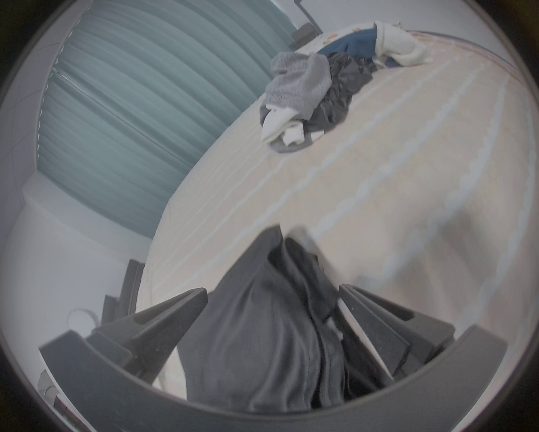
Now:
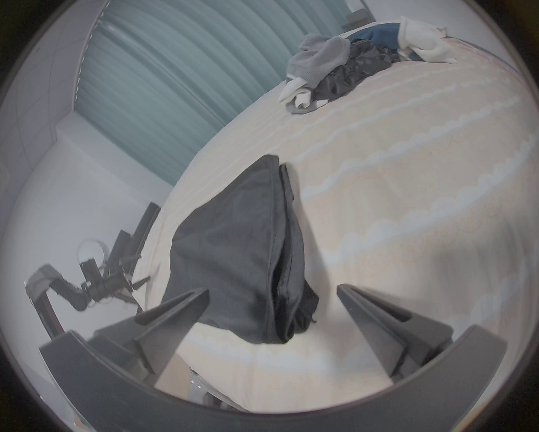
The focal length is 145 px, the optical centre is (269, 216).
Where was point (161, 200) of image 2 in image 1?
[142, 257]
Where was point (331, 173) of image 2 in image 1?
[391, 252]
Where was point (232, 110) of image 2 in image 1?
[196, 151]
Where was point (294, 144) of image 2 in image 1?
[307, 200]
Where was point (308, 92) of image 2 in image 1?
[300, 124]
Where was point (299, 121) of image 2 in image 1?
[296, 162]
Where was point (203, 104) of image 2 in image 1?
[166, 148]
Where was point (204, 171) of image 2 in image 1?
[183, 230]
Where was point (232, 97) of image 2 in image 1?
[194, 137]
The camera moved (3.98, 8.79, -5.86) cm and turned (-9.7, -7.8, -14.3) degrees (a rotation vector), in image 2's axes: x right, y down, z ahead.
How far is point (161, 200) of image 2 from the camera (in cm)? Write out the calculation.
In image 1: (142, 257)
Lens distortion: too large to triangulate
Depth by eye ≈ 214.5 cm
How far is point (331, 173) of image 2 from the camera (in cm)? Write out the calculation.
In image 1: (391, 252)
Lens distortion: too large to triangulate
Depth by eye ≈ 15.0 cm
